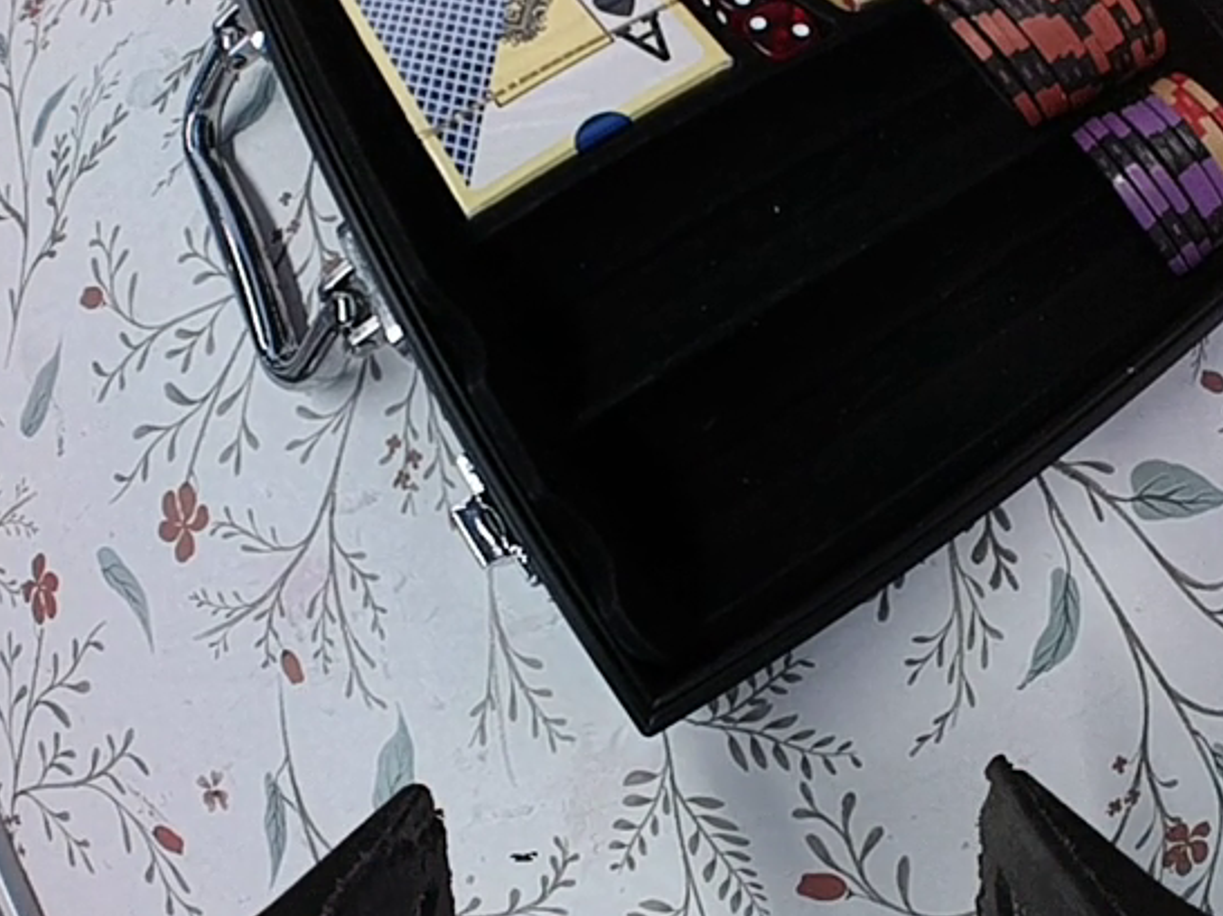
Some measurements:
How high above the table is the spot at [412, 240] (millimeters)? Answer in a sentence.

The spot at [412, 240] is 37mm above the table.

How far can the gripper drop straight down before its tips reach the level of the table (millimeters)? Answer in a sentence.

The fingertips are 60mm off the table.

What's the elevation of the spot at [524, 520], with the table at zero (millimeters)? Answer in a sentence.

Relative to the table, the height of the spot at [524, 520] is 31mm.

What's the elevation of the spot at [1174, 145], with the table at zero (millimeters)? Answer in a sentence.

Measured up from the table, the spot at [1174, 145] is at 41mm.

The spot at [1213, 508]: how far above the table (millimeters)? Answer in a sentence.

The spot at [1213, 508] is 0mm above the table.

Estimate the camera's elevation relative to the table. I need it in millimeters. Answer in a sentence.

The camera is 160mm above the table.

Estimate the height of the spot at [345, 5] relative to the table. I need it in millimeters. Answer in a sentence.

The spot at [345, 5] is 26mm above the table.

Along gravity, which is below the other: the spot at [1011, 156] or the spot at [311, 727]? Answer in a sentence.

Of the spot at [1011, 156] and the spot at [311, 727], the spot at [311, 727] is lower.

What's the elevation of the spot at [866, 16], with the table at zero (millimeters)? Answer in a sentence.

Measured up from the table, the spot at [866, 16] is at 23mm.

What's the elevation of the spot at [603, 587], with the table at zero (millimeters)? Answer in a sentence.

Relative to the table, the height of the spot at [603, 587] is 34mm.

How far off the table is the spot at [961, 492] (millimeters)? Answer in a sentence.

The spot at [961, 492] is 32mm above the table.

